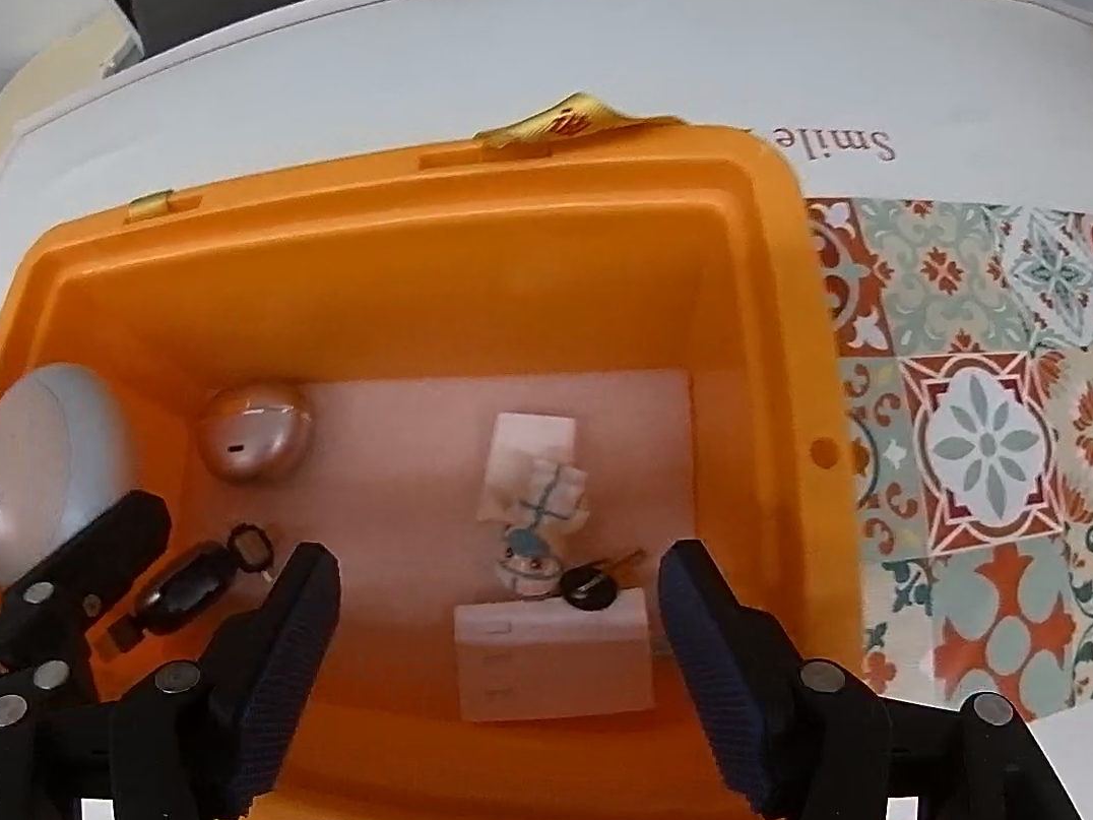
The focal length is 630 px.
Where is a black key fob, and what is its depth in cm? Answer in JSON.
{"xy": [195, 588], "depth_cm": 24.8}
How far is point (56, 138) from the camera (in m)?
0.51
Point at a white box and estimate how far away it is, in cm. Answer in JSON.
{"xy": [551, 659], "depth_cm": 22.4}
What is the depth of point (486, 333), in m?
0.25
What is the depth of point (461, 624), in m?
0.24
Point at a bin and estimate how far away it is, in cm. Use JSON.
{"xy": [794, 344], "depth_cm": 13.5}
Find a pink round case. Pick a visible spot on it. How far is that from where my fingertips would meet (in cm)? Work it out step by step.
Where the fingertips would meet: pixel (503, 566), depth ~ 12.9 cm
Pink round case: pixel (256, 431), depth ~ 27.9 cm
Forward = object depth - fingertip depth = 27.9 - 12.9 = 15.0 cm
Right of the fingertips ~ -11.5 cm
Down from the fingertips ~ -1.9 cm
Total distance = sqrt(forward**2 + right**2 + down**2) = sqrt(15.0**2 + (-11.5)**2 + (-1.9)**2) = 19.0 cm
